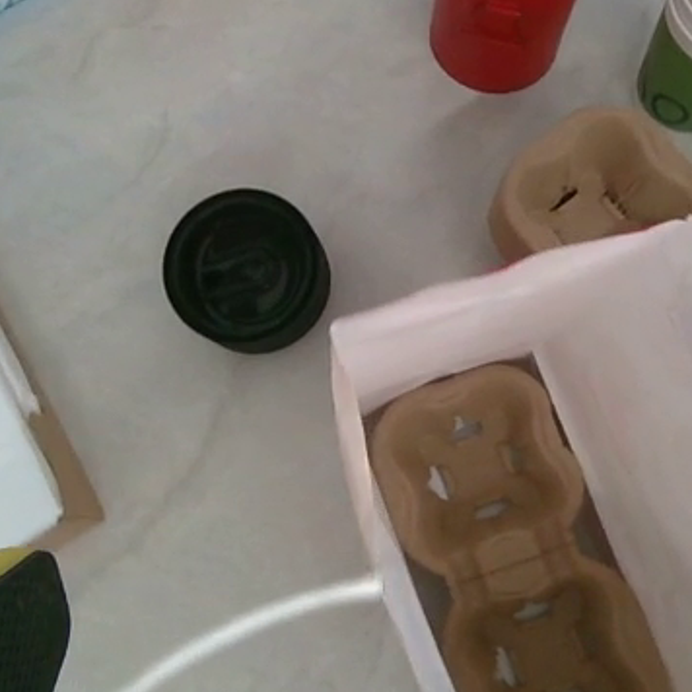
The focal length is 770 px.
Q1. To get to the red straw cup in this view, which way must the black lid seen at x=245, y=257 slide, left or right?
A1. right

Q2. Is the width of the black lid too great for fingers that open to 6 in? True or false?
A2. false

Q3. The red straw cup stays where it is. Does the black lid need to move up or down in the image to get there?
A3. up

